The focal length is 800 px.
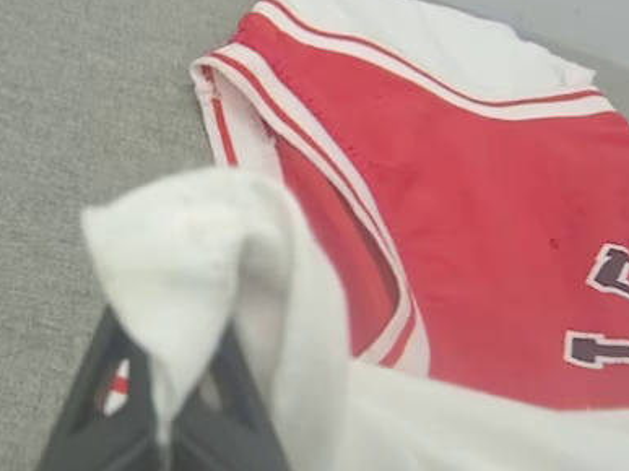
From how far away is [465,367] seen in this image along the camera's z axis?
0.800 feet

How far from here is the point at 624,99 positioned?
0.46m

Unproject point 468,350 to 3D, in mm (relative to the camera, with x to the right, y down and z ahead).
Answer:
(45, 34, 251)

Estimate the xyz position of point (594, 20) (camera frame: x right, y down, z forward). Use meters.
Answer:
(0.224, -0.177, 0.699)

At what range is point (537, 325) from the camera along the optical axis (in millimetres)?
274

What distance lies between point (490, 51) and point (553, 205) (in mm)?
108

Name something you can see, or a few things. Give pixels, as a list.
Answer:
- white sleeve [197,255]

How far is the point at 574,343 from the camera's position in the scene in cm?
27.7

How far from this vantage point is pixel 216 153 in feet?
0.89

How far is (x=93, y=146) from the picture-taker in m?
0.25

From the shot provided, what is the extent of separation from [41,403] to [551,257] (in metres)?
0.19

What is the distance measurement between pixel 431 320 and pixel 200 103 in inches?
4.45

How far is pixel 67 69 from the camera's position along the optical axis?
0.28 metres

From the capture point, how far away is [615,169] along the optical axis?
0.33 meters
